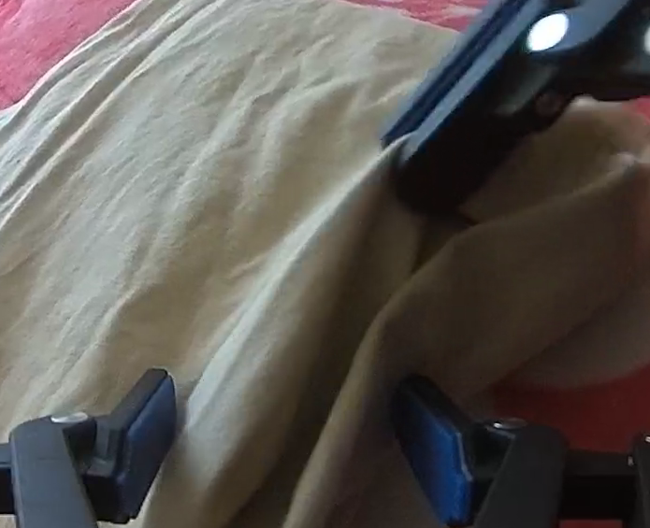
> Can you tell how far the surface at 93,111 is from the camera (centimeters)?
25.8
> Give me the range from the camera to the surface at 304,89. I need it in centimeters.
23.5
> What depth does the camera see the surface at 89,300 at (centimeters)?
18.7
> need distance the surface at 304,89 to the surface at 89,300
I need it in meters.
0.104
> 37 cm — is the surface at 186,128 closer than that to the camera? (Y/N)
Y.
